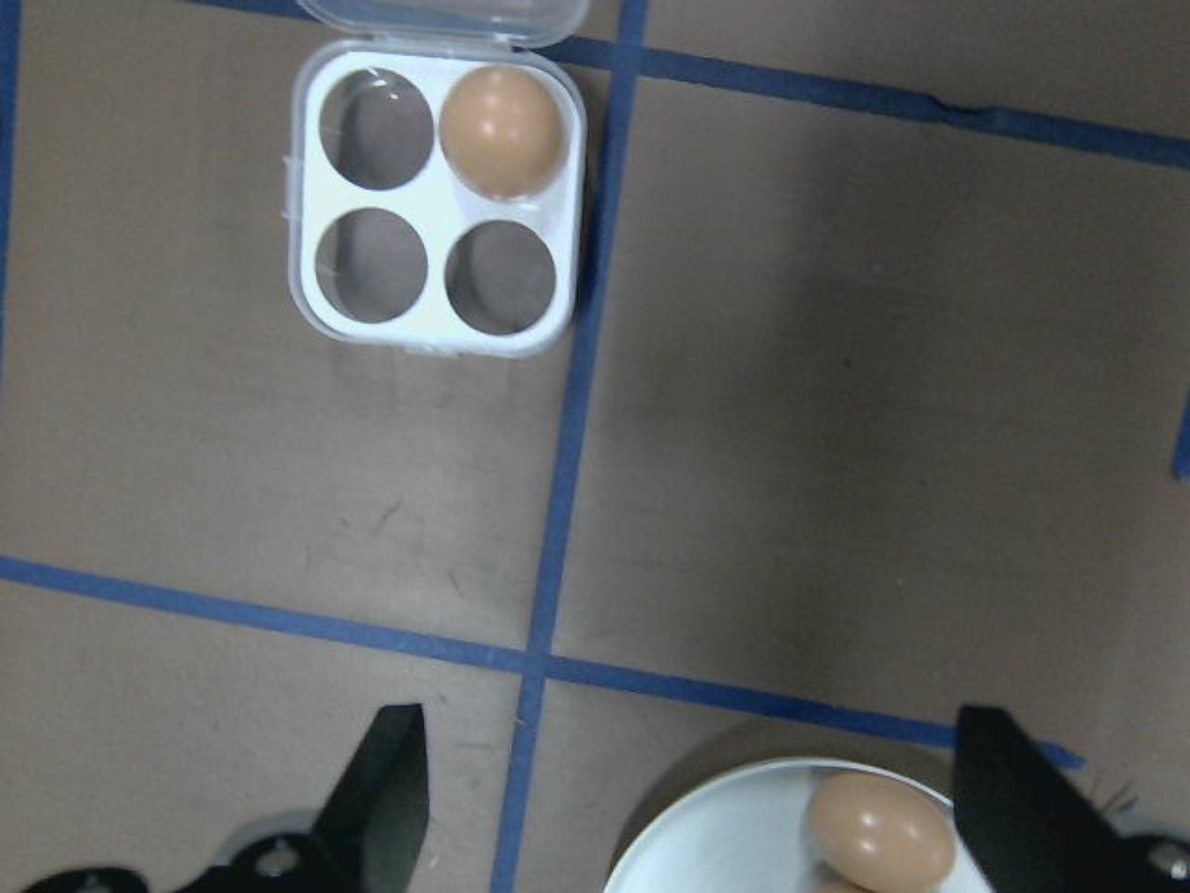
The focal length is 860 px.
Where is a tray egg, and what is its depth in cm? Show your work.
Location: (502, 133)
Opposite edges: (502, 66), (502, 198)
Span in the image = 198 - 66 = 132 px
Actual span ~ 4.2 cm
Depth = focal length * actual span / span in the image = 860 * 4.2 / 132 = 27.4 cm
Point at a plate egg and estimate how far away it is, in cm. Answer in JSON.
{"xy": [878, 834], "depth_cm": 32.4}
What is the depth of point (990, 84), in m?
0.318
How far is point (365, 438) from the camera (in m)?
0.346
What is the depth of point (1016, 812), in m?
0.116
